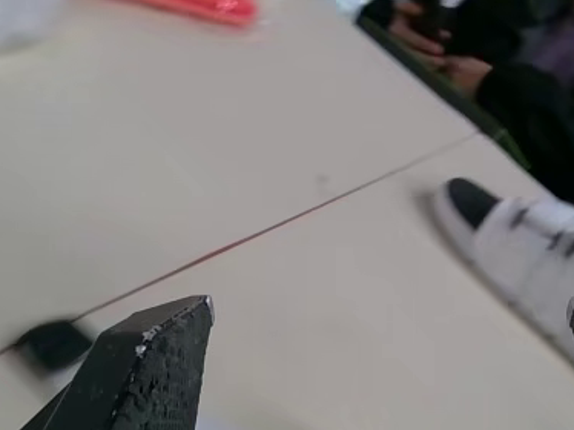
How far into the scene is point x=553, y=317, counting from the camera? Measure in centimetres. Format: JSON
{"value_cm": 38.2}
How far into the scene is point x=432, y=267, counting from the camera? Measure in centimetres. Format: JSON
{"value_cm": 37.9}
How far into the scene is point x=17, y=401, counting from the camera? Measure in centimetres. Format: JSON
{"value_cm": 17.7}
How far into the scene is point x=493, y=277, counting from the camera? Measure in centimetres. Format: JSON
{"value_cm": 39.9}
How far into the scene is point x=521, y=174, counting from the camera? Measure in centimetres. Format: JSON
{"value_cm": 65.8}
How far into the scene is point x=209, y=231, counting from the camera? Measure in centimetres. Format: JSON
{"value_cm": 28.9}
